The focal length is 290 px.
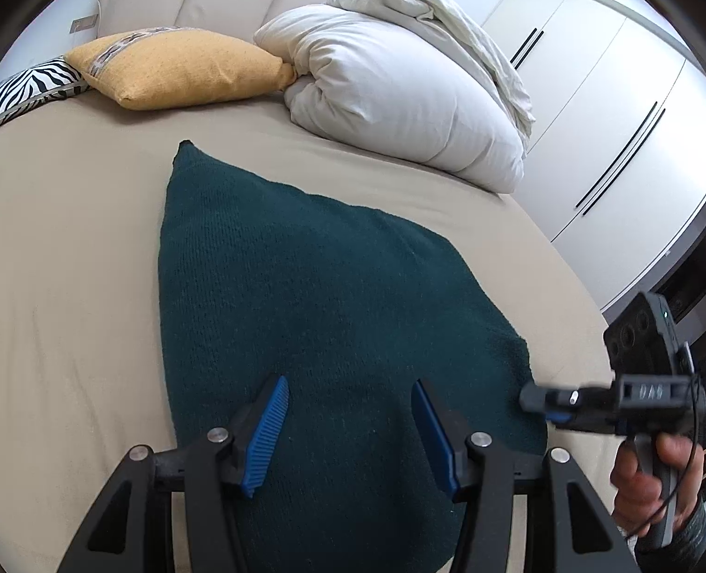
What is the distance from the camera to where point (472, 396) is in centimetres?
16.9

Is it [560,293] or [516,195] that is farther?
[516,195]

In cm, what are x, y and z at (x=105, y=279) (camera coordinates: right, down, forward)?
(-14.2, -0.8, 11.8)

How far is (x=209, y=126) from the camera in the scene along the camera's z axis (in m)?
0.283

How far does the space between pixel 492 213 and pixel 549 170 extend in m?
1.209

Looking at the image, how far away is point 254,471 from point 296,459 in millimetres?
48

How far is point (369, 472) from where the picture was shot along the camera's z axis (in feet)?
0.386

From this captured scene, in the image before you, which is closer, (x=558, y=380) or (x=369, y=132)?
(x=558, y=380)

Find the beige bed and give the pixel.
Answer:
(69, 275)

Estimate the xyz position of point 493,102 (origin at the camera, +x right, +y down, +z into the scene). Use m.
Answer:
(0.277, -0.371, 0.428)

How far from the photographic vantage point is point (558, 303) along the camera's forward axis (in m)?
0.437

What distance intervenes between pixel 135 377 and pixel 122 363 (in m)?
0.010

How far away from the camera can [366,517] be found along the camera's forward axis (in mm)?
103

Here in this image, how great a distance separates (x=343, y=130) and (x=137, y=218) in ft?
1.023

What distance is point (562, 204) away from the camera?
47.88 inches

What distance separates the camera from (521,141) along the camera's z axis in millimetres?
529

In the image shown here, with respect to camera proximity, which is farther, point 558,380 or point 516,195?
point 516,195

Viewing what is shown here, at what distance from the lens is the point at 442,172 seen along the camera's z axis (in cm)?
54.0

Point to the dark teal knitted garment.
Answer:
(330, 312)
